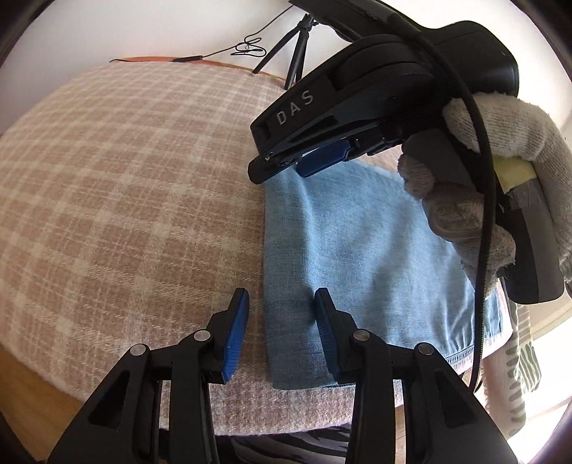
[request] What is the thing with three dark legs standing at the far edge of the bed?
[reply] A tripod
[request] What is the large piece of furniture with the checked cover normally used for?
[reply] Sleeping or resting
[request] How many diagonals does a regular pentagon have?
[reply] Five
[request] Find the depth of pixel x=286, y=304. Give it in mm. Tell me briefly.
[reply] That's 123 millimetres.
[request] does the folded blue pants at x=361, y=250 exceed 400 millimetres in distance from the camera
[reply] no
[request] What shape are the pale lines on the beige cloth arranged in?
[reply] The pale lines cross each other to form a grid of squares.
